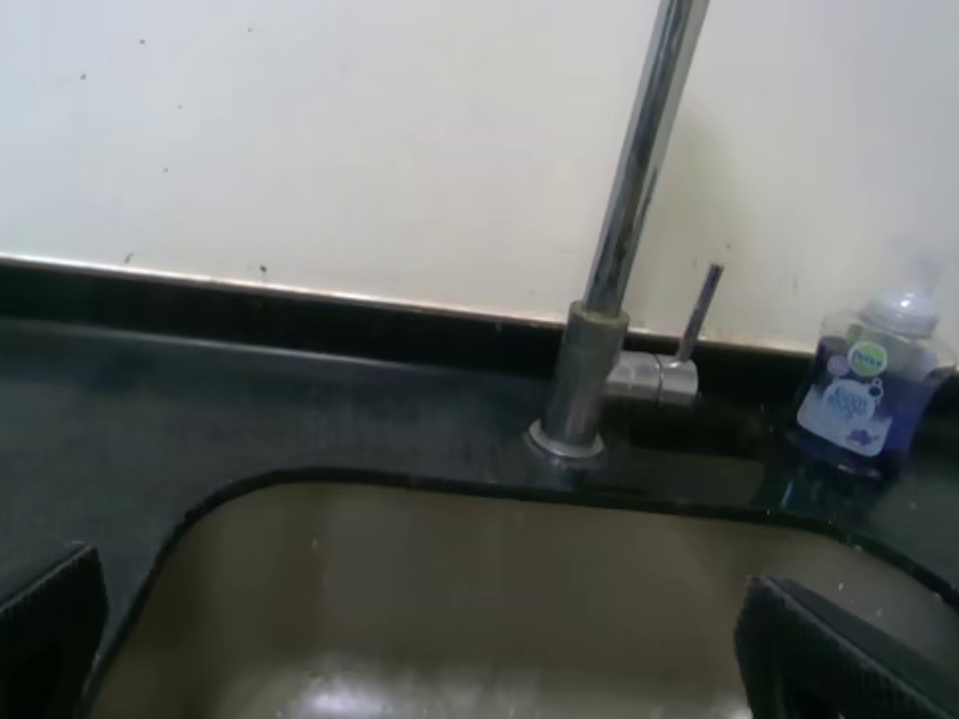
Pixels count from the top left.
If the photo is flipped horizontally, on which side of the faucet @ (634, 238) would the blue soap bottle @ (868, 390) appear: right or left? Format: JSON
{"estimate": "left"}

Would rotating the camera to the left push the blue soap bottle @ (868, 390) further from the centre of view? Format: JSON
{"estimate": "yes"}

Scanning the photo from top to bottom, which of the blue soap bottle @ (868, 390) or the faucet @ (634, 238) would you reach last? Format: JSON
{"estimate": "the blue soap bottle"}

